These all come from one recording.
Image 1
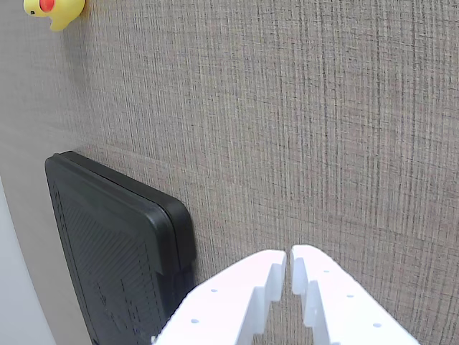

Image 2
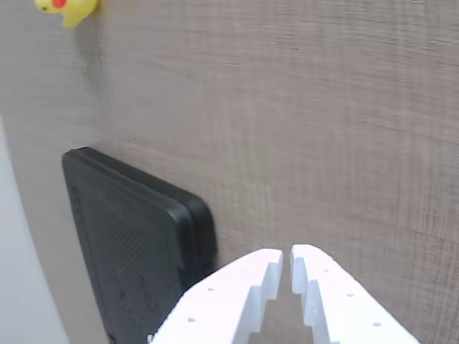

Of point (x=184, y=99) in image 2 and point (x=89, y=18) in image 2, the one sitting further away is point (x=89, y=18) in image 2.
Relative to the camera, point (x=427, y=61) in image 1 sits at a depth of 8.4 cm.
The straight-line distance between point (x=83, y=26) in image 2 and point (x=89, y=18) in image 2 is 1.0 cm.
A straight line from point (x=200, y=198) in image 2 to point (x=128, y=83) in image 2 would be 6.3 cm long.
